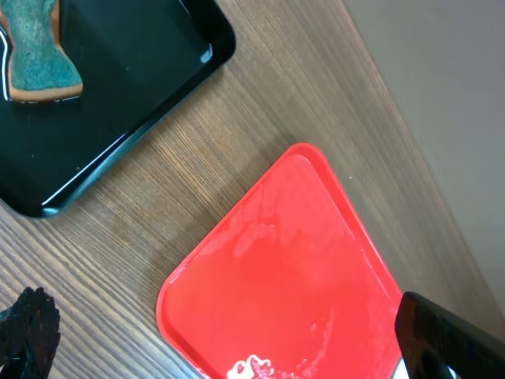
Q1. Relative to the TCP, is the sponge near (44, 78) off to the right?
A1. no

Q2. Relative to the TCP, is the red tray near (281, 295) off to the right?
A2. yes

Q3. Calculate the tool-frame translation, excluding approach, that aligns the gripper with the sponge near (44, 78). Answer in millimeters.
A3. left 144; up 34

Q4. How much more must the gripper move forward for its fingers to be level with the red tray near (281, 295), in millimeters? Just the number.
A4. 262

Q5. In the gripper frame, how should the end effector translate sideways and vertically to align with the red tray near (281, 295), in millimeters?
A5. right 70; down 240

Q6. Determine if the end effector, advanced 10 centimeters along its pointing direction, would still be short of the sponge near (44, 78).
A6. yes

